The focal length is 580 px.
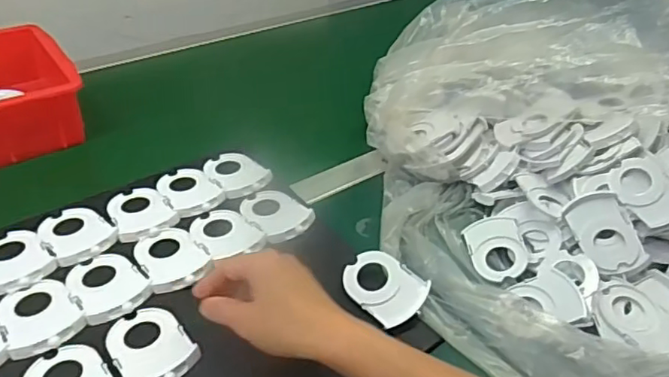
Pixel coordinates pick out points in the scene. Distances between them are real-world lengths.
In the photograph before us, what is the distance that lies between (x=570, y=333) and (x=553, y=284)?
0.071 metres

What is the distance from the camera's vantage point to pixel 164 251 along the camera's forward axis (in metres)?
0.577

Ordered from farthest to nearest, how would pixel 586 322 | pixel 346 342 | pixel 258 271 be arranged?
pixel 586 322 → pixel 258 271 → pixel 346 342

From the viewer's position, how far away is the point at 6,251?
582mm

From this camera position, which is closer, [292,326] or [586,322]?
[292,326]

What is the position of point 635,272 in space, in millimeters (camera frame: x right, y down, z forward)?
(296, 82, 549)

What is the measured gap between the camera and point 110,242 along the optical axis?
1.931 ft

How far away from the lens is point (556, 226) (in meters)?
0.577

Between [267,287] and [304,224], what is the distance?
0.568 feet

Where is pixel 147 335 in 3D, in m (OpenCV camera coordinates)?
(-0.153, 0.121, 0.505)

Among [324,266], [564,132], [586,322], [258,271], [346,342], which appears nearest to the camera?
[346,342]

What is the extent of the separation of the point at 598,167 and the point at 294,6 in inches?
37.86

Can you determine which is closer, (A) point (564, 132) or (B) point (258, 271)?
(B) point (258, 271)

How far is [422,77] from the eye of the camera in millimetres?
648

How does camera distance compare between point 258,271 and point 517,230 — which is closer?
point 258,271

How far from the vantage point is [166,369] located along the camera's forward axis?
1.553 feet

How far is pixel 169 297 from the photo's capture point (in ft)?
1.761

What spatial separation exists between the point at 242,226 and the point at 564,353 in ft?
1.081

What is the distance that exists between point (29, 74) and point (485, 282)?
68.6 cm

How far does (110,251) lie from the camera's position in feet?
1.904

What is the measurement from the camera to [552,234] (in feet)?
1.886

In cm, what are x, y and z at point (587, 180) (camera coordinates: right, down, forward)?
(26.9, -0.8, 59.1)

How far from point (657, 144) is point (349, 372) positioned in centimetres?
44.6
